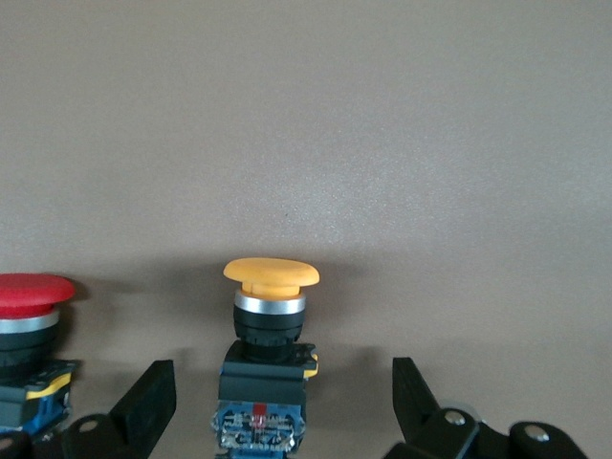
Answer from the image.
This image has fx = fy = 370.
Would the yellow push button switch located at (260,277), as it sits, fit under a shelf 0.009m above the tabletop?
No.
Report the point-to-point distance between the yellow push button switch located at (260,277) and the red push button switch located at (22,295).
0.098m.
